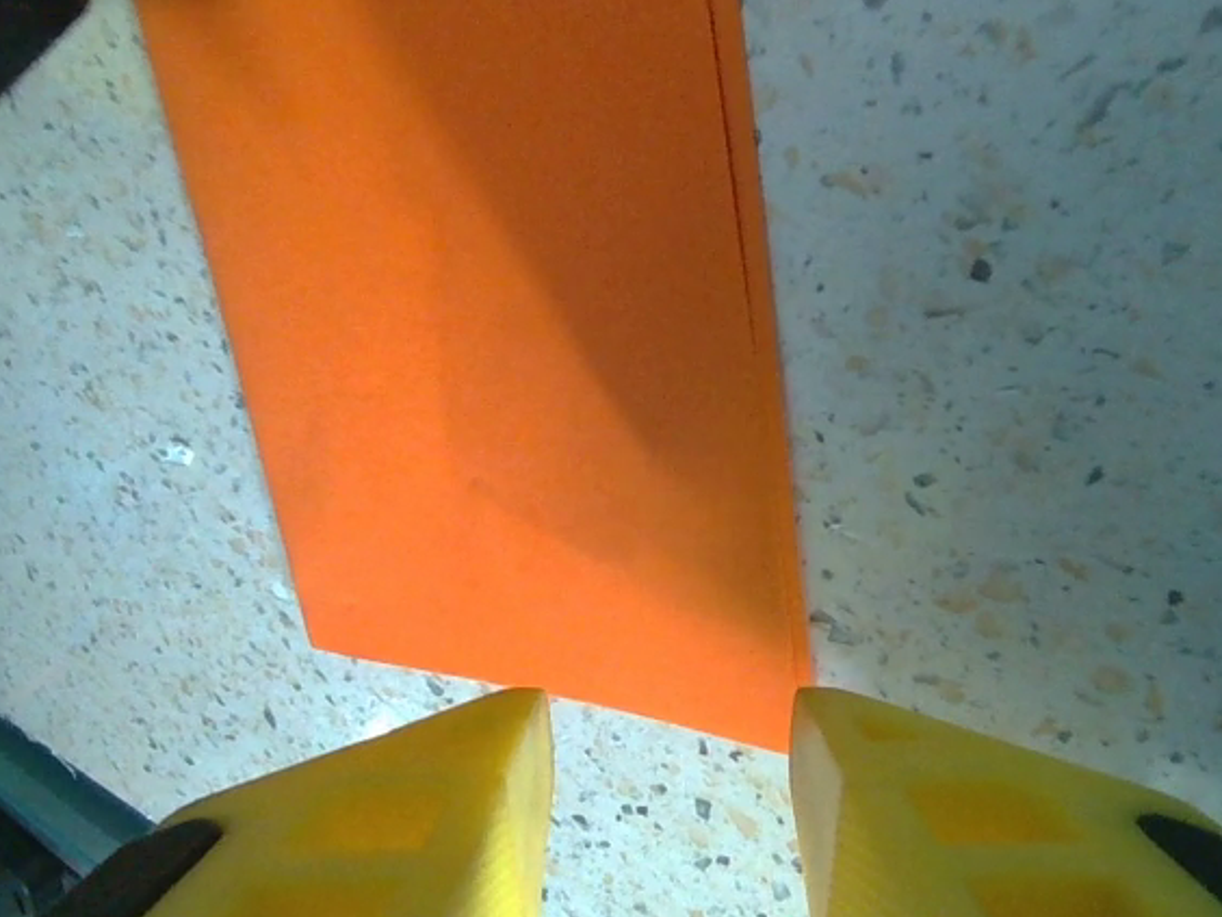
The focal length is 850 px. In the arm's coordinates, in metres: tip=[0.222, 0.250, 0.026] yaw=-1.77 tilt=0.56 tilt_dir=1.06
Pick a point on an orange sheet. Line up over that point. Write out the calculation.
Orange sheet: pixel (460, 105)
Where the gripper would land: (740, 654)
Gap right in the image ≈ -0.038 m
Gap up in the image ≈ 0.067 m
Image right, in the arm's axes = (cos(yaw), sin(yaw)) = (cos(-1.77), sin(-1.77)) = (-0.198, -0.980)
Image up, in the arm's axes = (-sin(yaw), cos(yaw)) = (0.980, -0.198)
Move = gap right * image right + gap up * image up = -0.038 * (-0.198, -0.980) + 0.067 * (0.980, -0.198) = (0.073, 0.024) m
Target = tip + move = (0.222, 0.250) + (0.073, 0.024) = (0.295, 0.274) m
Length of the move = sqrt(0.073^2 + 0.024^2) = 0.077 m
Lined up before moving (within 0.02 m)? 0.077 >= 0.02, so no
